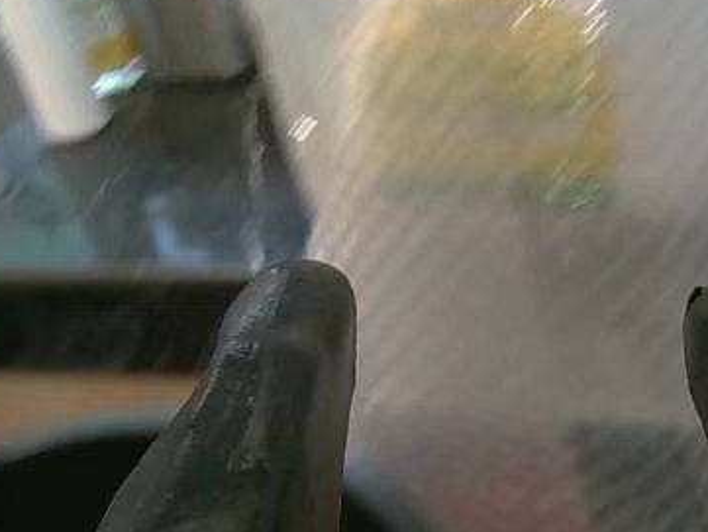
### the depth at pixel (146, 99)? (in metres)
approximately 0.815 metres

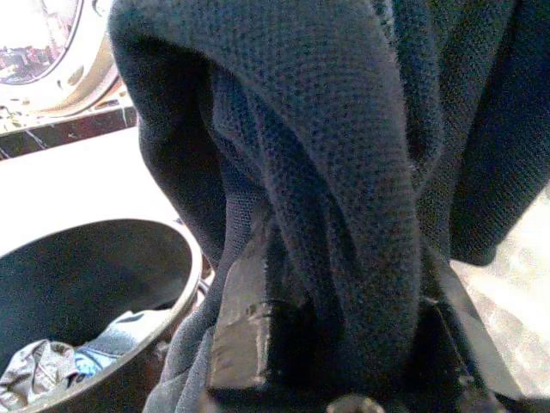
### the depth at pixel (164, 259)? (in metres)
approximately 0.471 metres

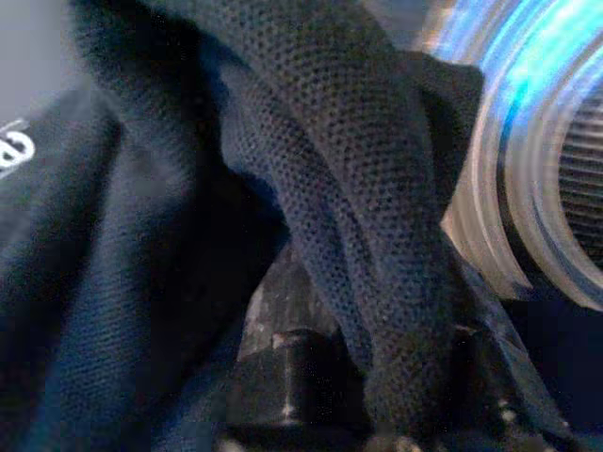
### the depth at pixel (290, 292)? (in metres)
approximately 0.066 metres

